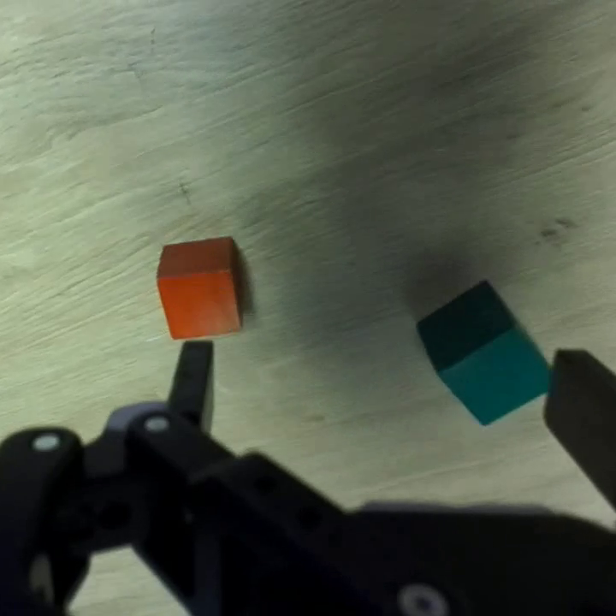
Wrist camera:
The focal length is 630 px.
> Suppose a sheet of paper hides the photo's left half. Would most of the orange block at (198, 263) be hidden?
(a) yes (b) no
(a) yes
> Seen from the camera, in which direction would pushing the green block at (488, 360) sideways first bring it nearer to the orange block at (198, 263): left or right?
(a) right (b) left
(b) left
